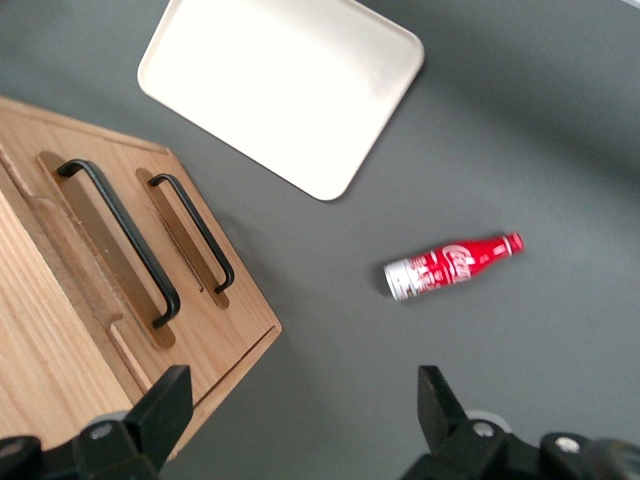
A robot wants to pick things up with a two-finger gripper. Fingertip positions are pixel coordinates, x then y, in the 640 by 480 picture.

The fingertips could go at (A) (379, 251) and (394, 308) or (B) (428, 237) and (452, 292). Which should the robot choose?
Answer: B

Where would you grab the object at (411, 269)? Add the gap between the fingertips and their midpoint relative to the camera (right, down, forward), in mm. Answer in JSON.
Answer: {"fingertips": [[445, 238], [460, 285]], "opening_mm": 71, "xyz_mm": [183, 30, 549]}

